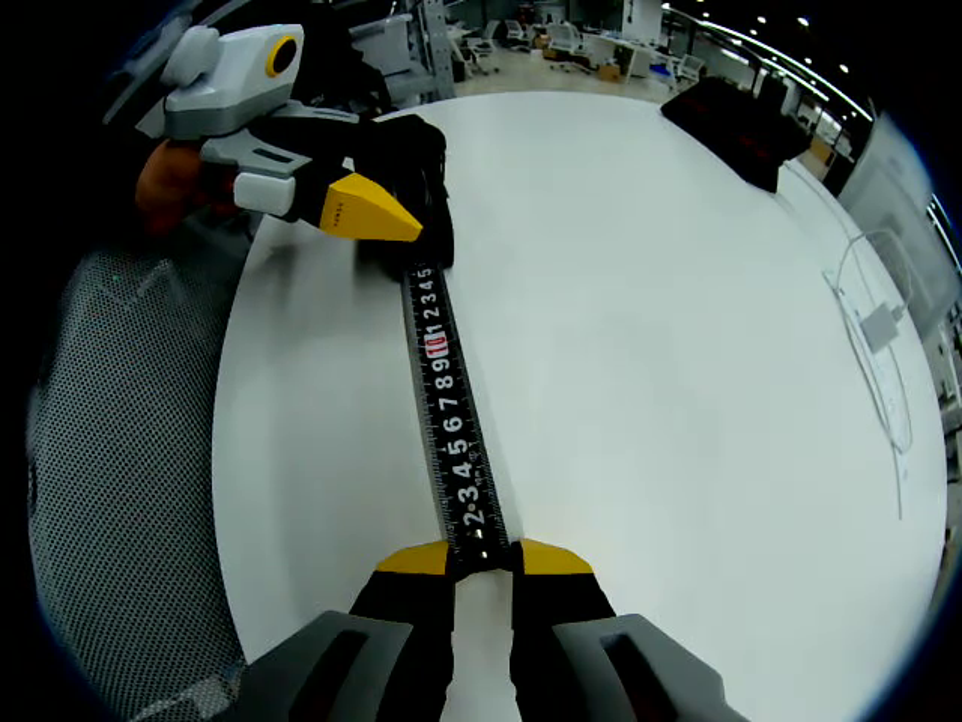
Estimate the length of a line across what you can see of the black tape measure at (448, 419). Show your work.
True span ~ 2.2 cm
Endpoints: (421, 425), (475, 414)
Span in the image = sqrt((475 - 421)**2 + (425 - 414)**2) = 55 px
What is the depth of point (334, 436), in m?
0.148
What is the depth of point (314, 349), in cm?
16.8
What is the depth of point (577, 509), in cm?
12.7
